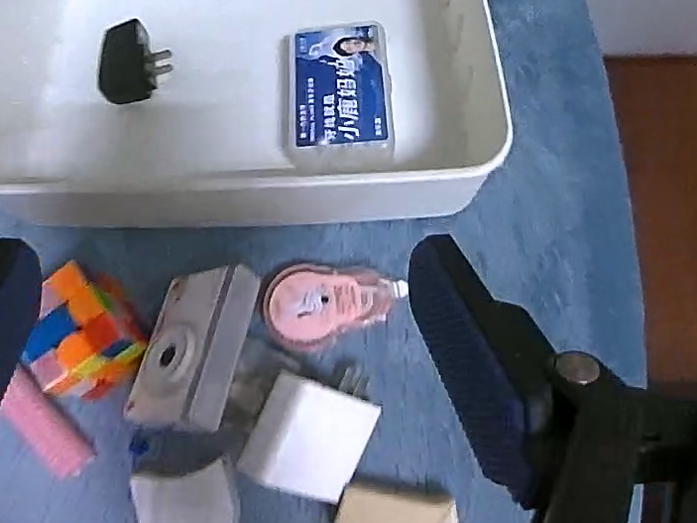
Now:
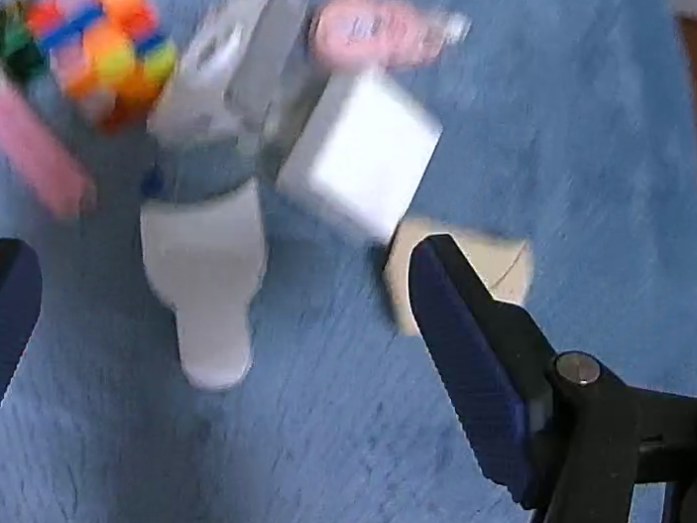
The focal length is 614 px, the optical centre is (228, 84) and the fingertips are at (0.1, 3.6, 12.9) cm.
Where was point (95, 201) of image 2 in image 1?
[91, 458]
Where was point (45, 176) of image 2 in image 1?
[45, 444]
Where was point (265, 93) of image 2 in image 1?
[222, 392]
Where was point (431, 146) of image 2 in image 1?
[371, 425]
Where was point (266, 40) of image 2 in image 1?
[220, 335]
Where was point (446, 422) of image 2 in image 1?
out of view
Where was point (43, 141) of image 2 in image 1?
[37, 407]
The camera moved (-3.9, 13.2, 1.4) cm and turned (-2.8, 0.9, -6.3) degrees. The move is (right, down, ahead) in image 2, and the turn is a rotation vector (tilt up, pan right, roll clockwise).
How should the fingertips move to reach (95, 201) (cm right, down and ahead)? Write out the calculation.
Same point in image 1: (91, 458)
Lens distortion: too large to triangulate
Estimated depth: about 29.1 cm
Right of the camera: about -6.5 cm
Down from the camera: about 5.7 cm
From the fingertips = (right, down, depth) - fingertips = (-6.5, 5.7, 29.1) - (0.1, 3.6, 12.9) = (-6.6, 2.1, 16.2) cm
If I closed now, would that point be between the fingertips? no
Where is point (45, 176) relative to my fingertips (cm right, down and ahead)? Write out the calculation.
Same point in image 1: (45, 444)
Lens distortion: too large to triangulate
Estimated depth: about 28.4 cm
Right of the camera: about -8.8 cm
Down from the camera: about 4.4 cm
From the fingertips = (right, down, depth) - fingertips = (-8.8, 4.4, 28.4) - (0.1, 3.6, 12.9) = (-8.9, 0.8, 15.5) cm
If I closed now, would that point be between the fingertips? no
